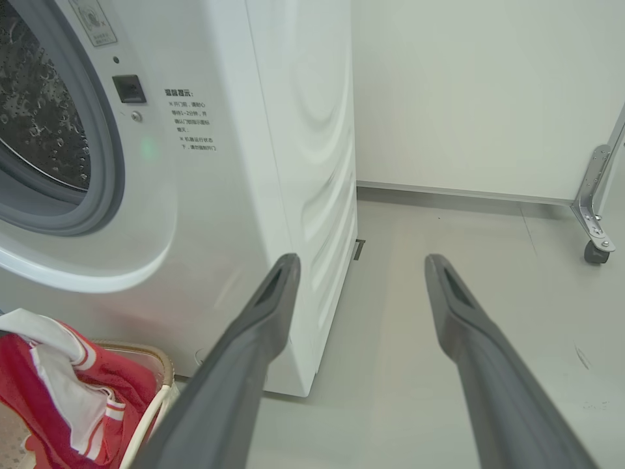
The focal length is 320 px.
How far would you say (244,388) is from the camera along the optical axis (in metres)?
0.066

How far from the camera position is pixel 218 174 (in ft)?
0.912

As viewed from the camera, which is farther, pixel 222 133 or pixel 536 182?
pixel 536 182

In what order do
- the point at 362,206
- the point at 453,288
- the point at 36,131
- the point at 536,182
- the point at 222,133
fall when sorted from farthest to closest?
1. the point at 362,206
2. the point at 536,182
3. the point at 36,131
4. the point at 222,133
5. the point at 453,288

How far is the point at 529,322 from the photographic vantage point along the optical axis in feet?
1.873

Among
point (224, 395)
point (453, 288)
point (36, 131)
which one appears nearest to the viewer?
point (224, 395)

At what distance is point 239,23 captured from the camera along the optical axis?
0.246 meters

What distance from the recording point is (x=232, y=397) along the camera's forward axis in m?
0.063

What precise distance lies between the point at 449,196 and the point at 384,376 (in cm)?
66.9

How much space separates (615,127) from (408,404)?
75.1cm

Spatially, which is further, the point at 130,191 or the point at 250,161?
the point at 130,191

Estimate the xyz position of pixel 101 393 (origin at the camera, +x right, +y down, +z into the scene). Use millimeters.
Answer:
(-231, 175, 357)

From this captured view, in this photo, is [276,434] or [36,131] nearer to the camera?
[276,434]

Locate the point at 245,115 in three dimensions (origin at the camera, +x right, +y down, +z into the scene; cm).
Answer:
(-5.1, -9.2, 26.2)

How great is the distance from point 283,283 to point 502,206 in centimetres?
99.8

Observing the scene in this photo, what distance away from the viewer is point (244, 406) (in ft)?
0.213

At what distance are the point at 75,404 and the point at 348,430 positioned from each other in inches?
13.56

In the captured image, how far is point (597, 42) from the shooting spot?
0.581 m

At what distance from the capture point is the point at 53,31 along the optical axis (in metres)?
0.267

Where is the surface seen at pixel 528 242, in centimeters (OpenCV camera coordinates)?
(55.1, 1.8, 76.2)

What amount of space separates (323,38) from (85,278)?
447 millimetres

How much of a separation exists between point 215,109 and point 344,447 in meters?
0.461

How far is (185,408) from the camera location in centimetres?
6.1
